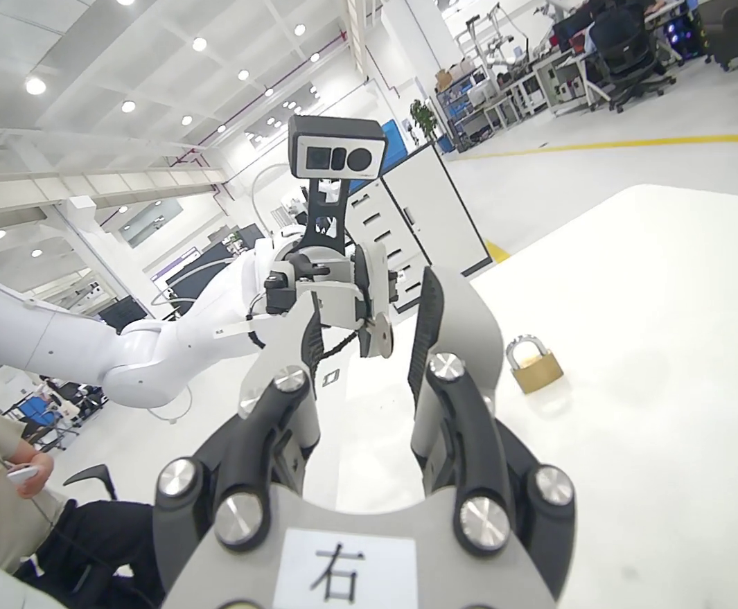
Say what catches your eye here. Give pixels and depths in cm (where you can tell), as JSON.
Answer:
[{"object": "key", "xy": [382, 337]}, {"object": "padlock", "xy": [535, 366], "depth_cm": 33.8}]

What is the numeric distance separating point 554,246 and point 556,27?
14.690ft

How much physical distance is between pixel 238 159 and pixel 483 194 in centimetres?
436.9

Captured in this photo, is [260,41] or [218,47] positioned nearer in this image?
[218,47]

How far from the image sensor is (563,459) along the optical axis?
0.275 metres

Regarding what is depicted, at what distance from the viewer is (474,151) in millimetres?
5609

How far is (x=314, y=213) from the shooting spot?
259 millimetres

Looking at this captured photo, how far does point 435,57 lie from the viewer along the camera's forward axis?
4.831m

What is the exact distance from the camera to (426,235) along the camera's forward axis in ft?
7.501

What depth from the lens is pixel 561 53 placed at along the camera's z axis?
3.651 meters

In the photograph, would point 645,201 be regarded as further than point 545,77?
No

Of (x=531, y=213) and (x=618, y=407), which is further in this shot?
(x=531, y=213)

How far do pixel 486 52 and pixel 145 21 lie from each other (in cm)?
493.6

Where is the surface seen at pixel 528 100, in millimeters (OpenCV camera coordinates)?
(2496, -3178, 5029)

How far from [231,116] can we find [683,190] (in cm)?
666.8

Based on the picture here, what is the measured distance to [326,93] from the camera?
217.76 inches

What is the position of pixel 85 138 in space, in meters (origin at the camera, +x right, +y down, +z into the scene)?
(-3.713, -2.190, 3.792)

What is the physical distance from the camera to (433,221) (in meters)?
2.248
